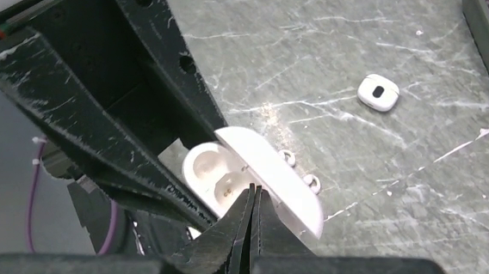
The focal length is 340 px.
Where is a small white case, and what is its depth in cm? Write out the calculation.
Position in the image: (378, 92)
Opposite edges: (360, 84), (396, 101)
Apparent size = √((396 - 360)² + (101 - 84)²) = 40 px
Actual size ≈ 5.4 cm
Distance from the camera = focal length × actual size / apparent size = 340 × 5.4 / 40 = 45.9 cm
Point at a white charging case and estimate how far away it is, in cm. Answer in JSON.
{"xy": [221, 169], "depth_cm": 15.2}
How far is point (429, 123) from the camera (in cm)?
46.9
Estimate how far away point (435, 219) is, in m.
0.430
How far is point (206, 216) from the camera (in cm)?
15.4
